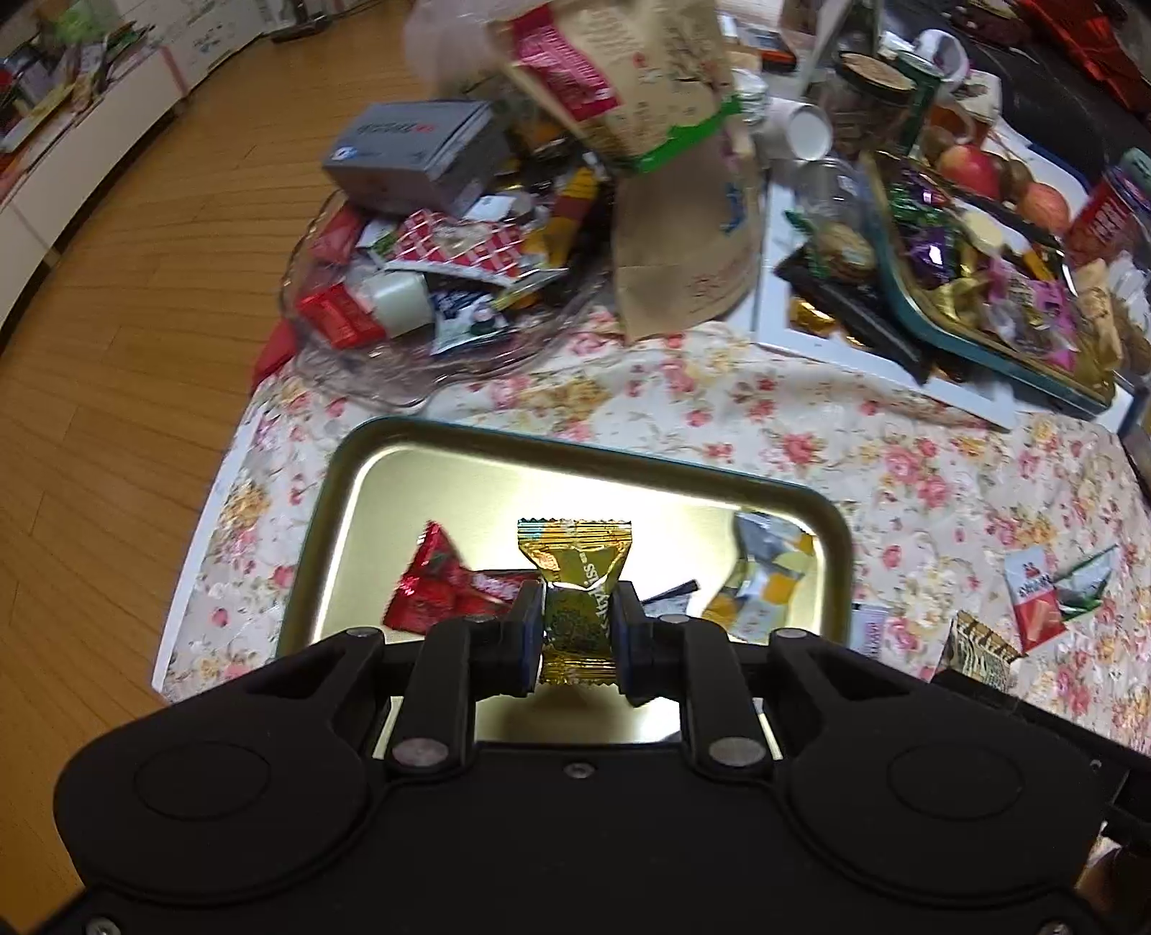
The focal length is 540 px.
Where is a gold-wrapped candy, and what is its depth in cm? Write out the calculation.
Location: (581, 557)
Opposite edges: (574, 520), (574, 682)
Size in pixels = 682 - 520 = 162 px
Real size ≈ 4.7 cm
Depth = focal length × real size / size in pixels = 540 × 4.7 / 162 = 15.7 cm
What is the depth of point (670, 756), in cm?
6.0
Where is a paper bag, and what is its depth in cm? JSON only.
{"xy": [689, 229], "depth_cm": 30.6}
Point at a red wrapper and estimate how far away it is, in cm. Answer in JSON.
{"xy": [437, 589], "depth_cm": 27.1}
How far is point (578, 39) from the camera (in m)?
0.219
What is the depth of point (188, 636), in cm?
27.5
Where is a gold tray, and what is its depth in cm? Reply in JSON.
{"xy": [397, 475], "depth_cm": 31.9}
